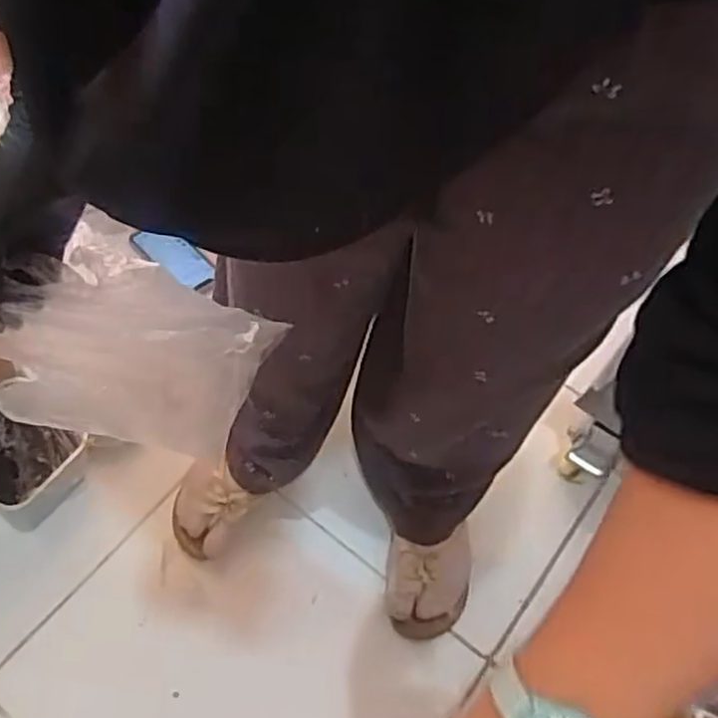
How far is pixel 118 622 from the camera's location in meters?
0.80

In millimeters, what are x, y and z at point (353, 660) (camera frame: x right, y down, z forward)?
(-14, 345, 844)

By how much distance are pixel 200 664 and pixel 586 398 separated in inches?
20.89

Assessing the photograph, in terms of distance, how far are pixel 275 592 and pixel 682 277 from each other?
2.199 ft

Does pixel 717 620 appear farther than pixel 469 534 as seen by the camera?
No

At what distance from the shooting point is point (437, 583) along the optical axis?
892 mm

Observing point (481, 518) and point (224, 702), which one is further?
point (481, 518)

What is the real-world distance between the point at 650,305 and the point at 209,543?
0.66m

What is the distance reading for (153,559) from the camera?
845mm

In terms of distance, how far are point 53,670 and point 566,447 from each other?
2.275ft

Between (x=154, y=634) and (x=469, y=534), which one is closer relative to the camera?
(x=154, y=634)

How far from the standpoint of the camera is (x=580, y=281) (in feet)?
1.81

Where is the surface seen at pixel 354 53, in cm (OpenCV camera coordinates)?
(-0.5, -11.9, 29.8)

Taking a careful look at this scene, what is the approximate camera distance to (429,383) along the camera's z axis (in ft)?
2.36

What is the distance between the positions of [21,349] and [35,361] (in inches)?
0.46

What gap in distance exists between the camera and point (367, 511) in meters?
0.96

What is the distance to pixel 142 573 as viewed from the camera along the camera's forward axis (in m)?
0.83

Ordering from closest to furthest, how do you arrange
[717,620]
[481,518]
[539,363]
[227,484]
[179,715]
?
[717,620] → [539,363] → [179,715] → [227,484] → [481,518]

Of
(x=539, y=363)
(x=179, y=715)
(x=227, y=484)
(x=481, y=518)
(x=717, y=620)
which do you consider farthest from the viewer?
(x=481, y=518)

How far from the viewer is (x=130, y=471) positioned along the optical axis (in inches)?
35.14

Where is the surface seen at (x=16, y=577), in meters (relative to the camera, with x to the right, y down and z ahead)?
(-0.404, 0.261, 0.791)

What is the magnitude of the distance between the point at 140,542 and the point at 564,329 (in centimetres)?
54.2

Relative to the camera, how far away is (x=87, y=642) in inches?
30.55
